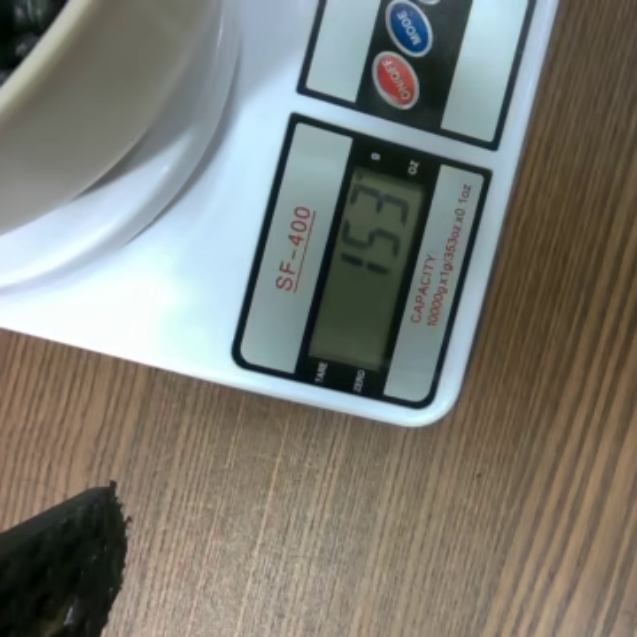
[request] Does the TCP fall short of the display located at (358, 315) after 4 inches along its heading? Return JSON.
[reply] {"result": false}
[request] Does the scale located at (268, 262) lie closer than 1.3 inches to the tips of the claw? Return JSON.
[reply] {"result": false}
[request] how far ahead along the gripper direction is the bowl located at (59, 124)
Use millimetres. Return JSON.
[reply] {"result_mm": 13}
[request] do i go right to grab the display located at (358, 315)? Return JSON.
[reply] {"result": false}
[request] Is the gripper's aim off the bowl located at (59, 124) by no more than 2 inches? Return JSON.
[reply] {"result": false}
